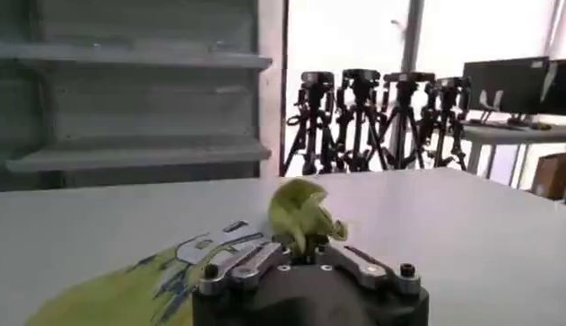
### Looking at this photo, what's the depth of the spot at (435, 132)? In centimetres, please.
Estimated at 166 centimeters.

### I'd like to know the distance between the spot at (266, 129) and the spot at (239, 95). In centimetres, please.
Around 23 centimeters, point to point.

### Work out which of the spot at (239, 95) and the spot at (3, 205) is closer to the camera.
It's the spot at (3, 205).

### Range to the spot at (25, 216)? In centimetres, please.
Looks like 46 centimeters.

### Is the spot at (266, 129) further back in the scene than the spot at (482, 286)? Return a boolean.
true

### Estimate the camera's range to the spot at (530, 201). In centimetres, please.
Roughly 59 centimeters from the viewpoint.

